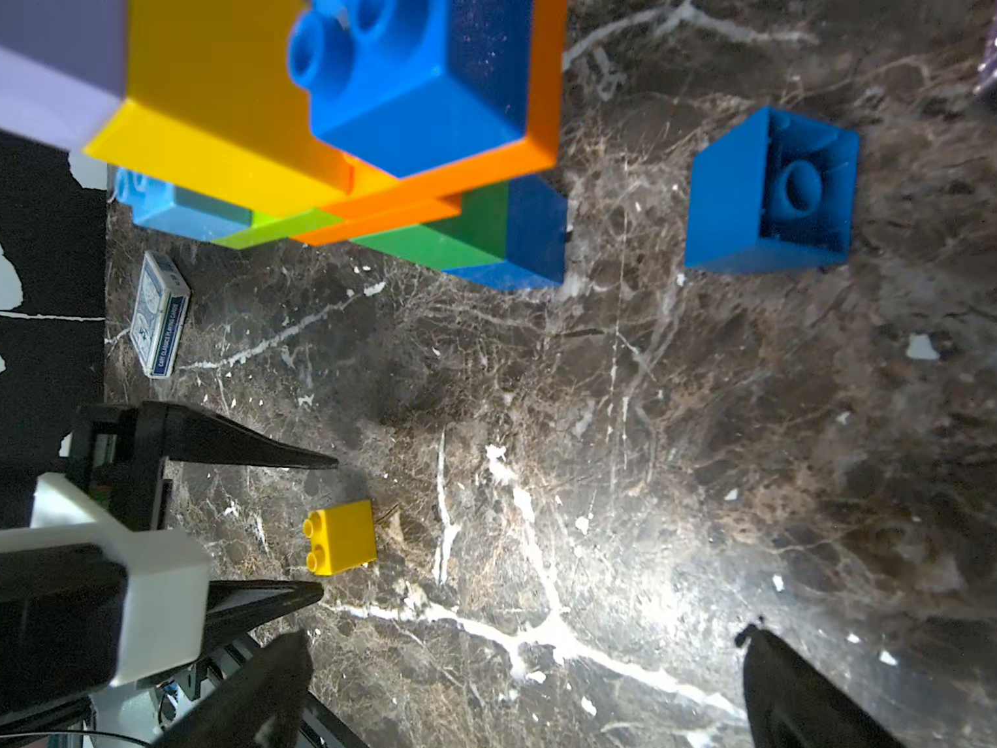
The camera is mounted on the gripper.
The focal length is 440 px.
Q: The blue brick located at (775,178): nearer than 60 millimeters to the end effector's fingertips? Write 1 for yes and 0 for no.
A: 0
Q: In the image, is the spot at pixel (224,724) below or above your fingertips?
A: below
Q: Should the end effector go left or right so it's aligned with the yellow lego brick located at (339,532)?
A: left
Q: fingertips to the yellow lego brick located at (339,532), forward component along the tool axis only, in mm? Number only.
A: 117
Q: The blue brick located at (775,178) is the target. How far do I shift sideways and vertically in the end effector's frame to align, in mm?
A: right: 68, then up: 86
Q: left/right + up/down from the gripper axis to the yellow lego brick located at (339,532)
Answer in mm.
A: left: 97, then down: 74
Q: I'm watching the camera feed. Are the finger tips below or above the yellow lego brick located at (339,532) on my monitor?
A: below
